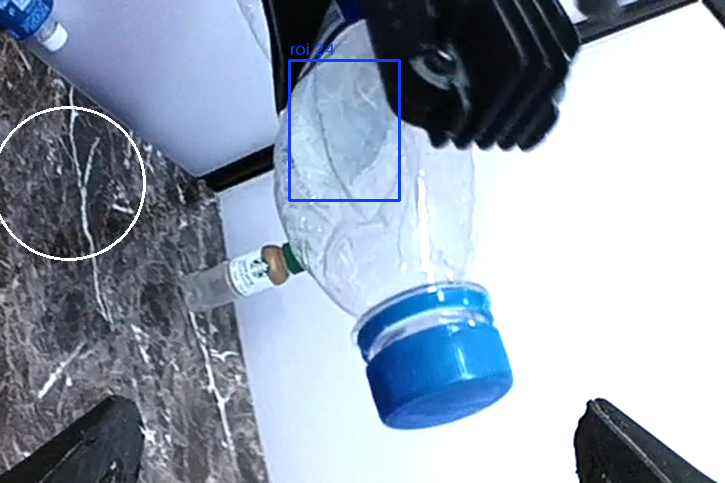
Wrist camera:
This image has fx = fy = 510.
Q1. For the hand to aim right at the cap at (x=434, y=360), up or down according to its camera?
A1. Up

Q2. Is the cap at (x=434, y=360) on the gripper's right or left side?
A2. Right

